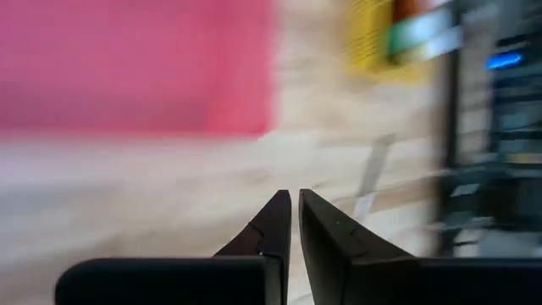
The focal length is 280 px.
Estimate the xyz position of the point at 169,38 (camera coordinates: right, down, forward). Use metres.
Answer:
(-0.096, -0.109, 0.254)

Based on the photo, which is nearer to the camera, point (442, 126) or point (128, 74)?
point (128, 74)

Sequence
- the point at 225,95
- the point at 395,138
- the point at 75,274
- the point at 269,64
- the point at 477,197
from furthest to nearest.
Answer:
the point at 477,197 > the point at 395,138 > the point at 269,64 > the point at 225,95 > the point at 75,274

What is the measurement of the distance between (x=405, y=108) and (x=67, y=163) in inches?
18.93

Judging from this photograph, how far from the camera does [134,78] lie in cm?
24.0

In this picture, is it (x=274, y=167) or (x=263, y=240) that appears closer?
(x=263, y=240)

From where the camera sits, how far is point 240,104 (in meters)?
0.298

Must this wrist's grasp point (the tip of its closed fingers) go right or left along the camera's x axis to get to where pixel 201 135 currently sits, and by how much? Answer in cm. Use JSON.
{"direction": "left", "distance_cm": 8.2}

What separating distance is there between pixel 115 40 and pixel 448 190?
607 mm

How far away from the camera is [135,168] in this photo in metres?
0.245

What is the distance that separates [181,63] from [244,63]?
6.8cm

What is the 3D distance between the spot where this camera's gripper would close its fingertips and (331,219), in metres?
0.032

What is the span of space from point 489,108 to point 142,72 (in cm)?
78.3

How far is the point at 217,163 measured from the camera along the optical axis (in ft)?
0.945

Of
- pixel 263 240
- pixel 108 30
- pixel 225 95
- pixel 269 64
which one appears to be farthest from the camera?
pixel 269 64

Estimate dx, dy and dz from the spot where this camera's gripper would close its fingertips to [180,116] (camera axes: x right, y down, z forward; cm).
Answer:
(-9.9, -5.6, 15.4)

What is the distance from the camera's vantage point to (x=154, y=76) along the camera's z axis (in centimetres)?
24.9

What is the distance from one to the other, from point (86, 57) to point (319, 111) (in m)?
0.258

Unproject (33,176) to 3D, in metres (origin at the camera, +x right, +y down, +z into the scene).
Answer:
(-0.182, 0.016, 0.206)

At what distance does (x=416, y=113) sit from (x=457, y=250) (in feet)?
1.039

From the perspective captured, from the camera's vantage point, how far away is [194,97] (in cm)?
27.0

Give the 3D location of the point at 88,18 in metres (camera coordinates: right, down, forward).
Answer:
(-0.148, -0.110, 0.218)

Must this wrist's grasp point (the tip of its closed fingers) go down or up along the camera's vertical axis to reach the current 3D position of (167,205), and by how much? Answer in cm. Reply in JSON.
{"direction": "down", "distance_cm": 2.9}

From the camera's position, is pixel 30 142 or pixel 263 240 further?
pixel 30 142

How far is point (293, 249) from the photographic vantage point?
1.157 feet

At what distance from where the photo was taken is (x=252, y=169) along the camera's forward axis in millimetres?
312

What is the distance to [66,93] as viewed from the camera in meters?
0.213
